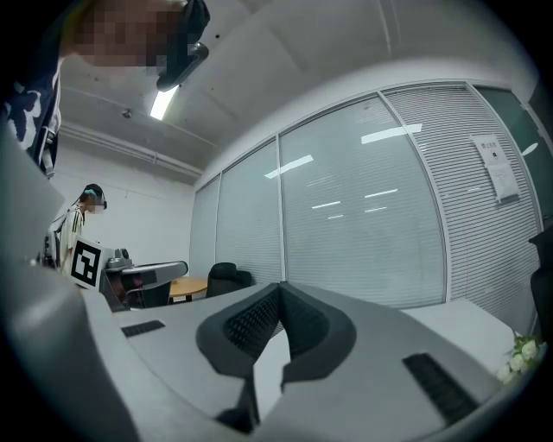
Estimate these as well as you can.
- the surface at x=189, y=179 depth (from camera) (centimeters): 251
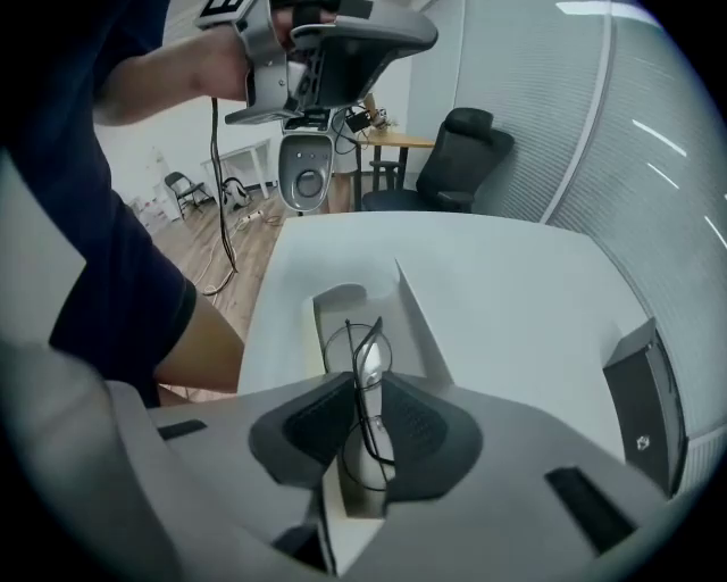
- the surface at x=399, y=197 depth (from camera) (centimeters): 107
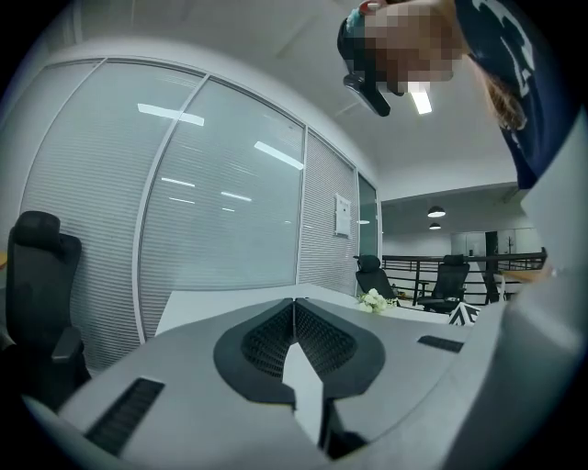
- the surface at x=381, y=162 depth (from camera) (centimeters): 266
